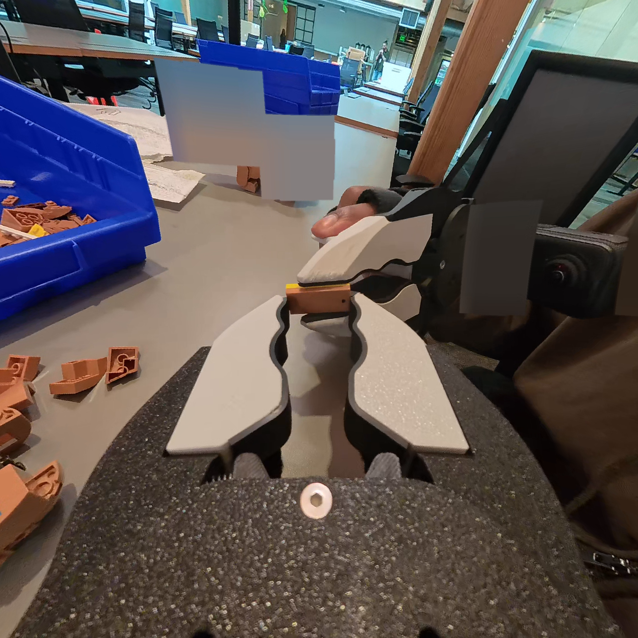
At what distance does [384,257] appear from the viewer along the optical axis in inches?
5.75

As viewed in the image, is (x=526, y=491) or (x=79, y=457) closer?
(x=526, y=491)

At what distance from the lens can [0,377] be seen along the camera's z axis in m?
0.155

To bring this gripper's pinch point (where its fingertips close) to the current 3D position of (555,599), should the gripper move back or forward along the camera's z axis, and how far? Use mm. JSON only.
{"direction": "back", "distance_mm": 105}

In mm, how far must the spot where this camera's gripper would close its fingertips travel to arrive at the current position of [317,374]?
81

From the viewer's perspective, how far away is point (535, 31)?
355.1 centimetres

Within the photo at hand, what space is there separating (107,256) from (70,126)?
0.383 ft

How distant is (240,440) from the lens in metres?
0.064

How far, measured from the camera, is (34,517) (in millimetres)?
106

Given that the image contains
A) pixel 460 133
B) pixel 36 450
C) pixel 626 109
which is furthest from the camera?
pixel 460 133

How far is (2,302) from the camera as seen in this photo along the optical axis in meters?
0.167

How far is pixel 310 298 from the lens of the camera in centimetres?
13.1

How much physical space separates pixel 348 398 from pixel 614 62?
80.7 centimetres

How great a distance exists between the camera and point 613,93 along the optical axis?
48.9 centimetres

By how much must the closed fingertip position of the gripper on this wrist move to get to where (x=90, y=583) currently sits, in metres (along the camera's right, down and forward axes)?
(-0.034, 0.050, -0.104)

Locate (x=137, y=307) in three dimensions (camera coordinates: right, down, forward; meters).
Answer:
(-0.147, -0.010, 0.218)

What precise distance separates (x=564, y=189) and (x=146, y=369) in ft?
2.740

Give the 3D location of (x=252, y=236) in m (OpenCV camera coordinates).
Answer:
(-0.082, -0.102, 0.328)

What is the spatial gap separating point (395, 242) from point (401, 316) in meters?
0.052

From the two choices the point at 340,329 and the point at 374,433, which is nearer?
the point at 374,433

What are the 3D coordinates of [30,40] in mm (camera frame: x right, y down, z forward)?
(-1492, -1439, 1382)

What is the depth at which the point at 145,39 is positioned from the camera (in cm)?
384.1

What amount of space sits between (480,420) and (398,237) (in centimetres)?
10.6

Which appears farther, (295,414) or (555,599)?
(295,414)

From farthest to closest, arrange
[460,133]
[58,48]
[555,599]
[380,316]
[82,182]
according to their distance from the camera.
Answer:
1. [58,48]
2. [460,133]
3. [82,182]
4. [380,316]
5. [555,599]

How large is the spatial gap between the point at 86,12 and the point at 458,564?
605.9 centimetres

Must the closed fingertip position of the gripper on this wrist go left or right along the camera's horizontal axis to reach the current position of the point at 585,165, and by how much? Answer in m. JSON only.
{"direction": "right", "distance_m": 0.552}
